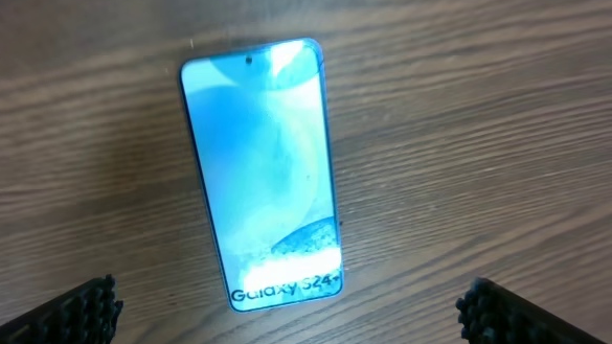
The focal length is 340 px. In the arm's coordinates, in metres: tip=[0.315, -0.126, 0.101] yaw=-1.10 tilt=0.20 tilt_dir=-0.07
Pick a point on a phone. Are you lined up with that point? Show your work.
Phone: at (252, 89)
Going straight down, the gripper lands at: (257, 185)
Offset right in the image: about -0.002 m
Offset up in the image: about 0.053 m
Image right, in the arm's axes = (cos(yaw), sin(yaw)) = (cos(-1.10), sin(-1.10)) = (0.454, -0.891)
Image up, in the arm's axes = (-sin(yaw), cos(yaw)) = (0.891, 0.454)
Move = offset right * image right + offset up * image up = -0.002 * (0.454, -0.891) + 0.053 * (0.891, 0.454) = (0.046, 0.026) m
Target = tip + move = (0.315, -0.126) + (0.046, 0.026) = (0.361, -0.100) m
Length of the move = sqrt(0.046^2 + 0.026^2) = 0.053 m
Lined up (within 0.02 m)? 0.053 >= 0.02, so no
